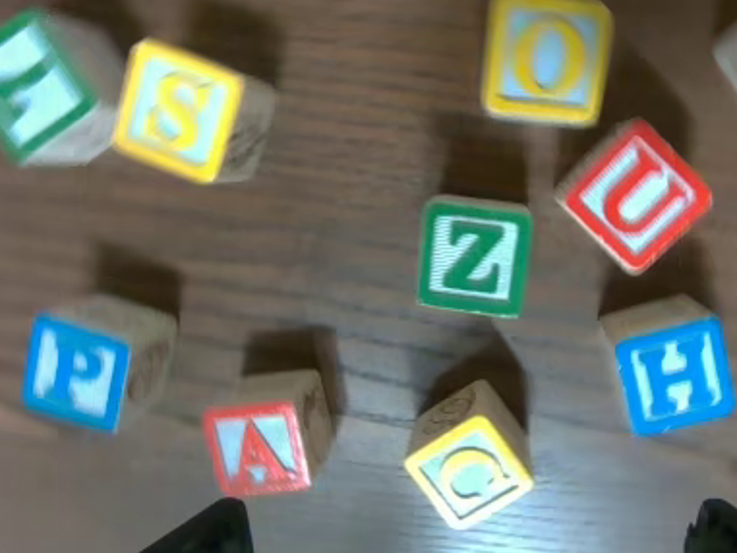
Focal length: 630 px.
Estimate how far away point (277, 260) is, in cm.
20.7
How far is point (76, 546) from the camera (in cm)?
23.8
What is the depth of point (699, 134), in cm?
19.2
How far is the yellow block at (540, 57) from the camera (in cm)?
16.0
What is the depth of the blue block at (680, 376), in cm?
17.6
